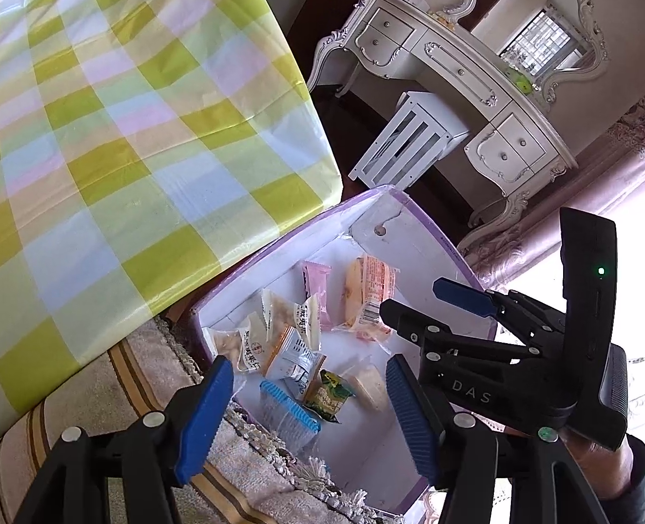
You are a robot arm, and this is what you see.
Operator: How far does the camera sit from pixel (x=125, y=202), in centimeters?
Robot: 17 cm
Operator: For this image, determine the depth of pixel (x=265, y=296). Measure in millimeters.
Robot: 326 mm
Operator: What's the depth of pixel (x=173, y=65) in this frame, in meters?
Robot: 0.24 m
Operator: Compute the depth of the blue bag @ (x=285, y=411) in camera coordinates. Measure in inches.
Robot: 9 in
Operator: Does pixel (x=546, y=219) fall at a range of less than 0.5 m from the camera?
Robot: no
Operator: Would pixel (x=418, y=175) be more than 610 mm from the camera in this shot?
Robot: yes
